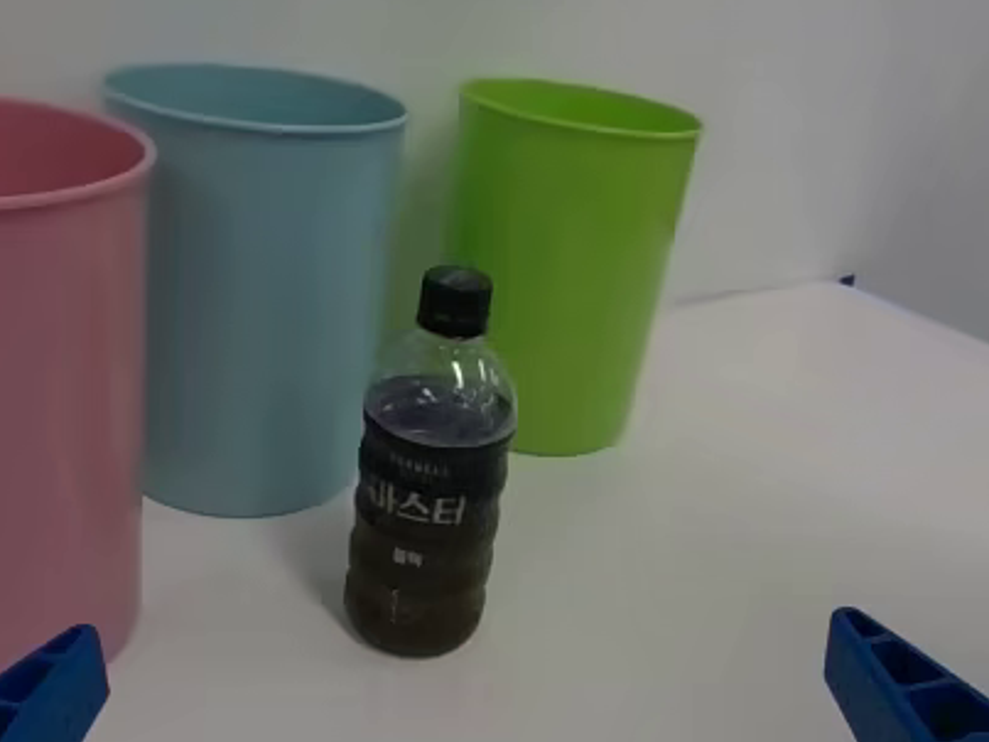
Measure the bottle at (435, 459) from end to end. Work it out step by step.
Real span ~ 18.4 cm
Endpoints: (414, 656), (456, 267)
Apparent span = sqrt((456 - 414)**2 + (656 - 267)**2) = 391 px
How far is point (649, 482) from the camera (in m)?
0.646
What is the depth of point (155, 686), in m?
0.423
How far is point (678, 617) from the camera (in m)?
0.514
